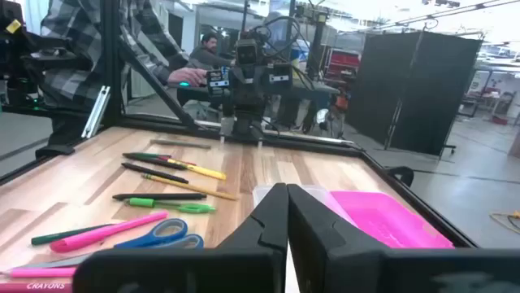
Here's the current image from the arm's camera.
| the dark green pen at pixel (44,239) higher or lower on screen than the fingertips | lower |
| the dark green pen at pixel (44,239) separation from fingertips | 13.5 inches |
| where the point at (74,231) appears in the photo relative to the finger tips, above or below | below |
